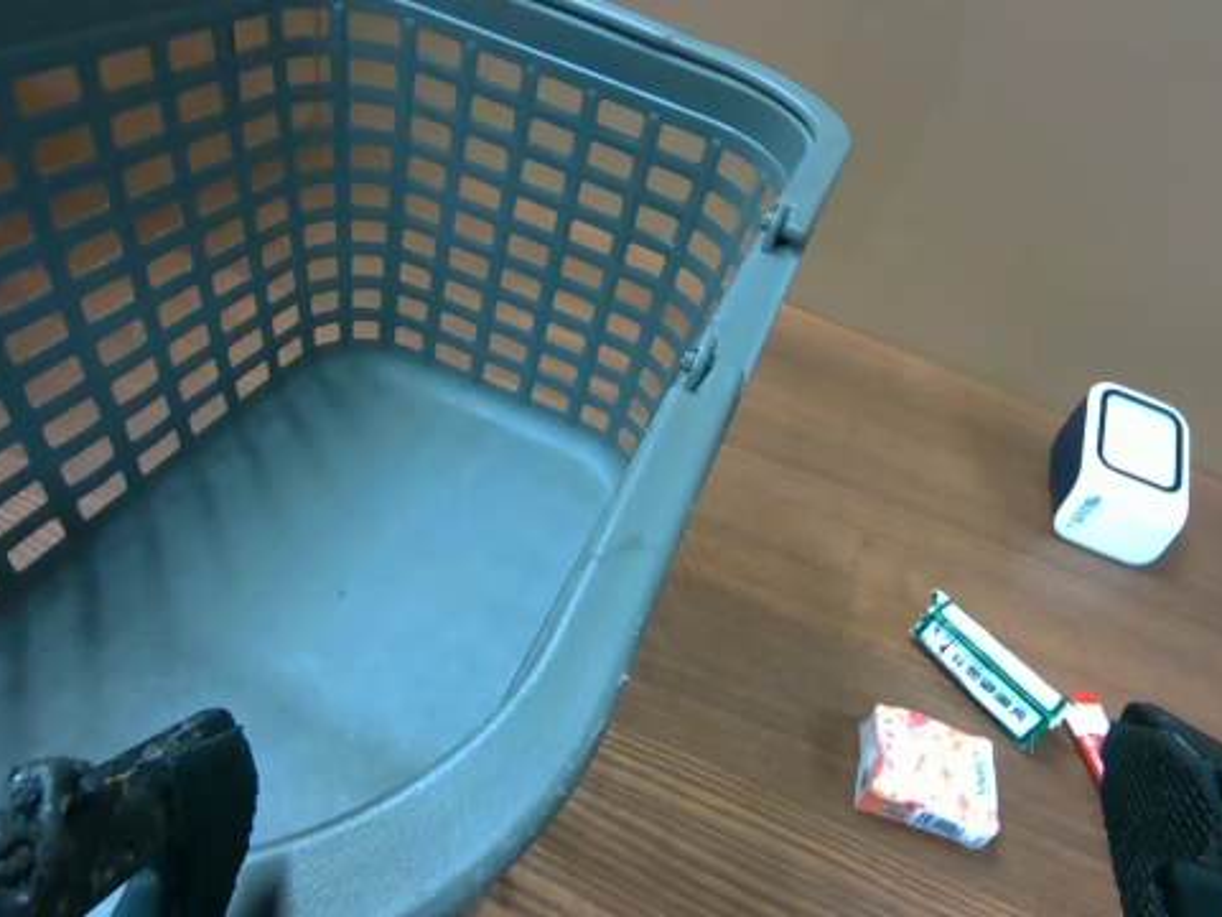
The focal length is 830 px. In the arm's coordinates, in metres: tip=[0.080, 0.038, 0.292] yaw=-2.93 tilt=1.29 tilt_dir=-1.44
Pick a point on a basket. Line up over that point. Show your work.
Basket: at (706, 383)
Spot straight below the gripper: below the picture
Offset right in the picture ≈ 0.015 m
Offset up in the picture ≈ 0.111 m
Picture right, in the arm's axes = (cos(yaw), sin(yaw)) = (cos(-2.93), sin(-2.93)) = (-0.978, -0.210)
Picture up, in the arm's axes = (-sin(yaw), cos(yaw)) = (0.210, -0.978)
Move = offset right × picture right + offset up × picture up = 0.015 × (-0.978, -0.210) + 0.111 × (0.210, -0.978) = (0.009, -0.112) m
Target = tip + move = (0.080, 0.038) + (0.009, -0.112) = (0.089, -0.074) m
Length of the move = √(0.009² + (-0.112)²) = 0.112 m
Already lined up (within 0.02 m)? 0.112 ≥ 0.02, so no
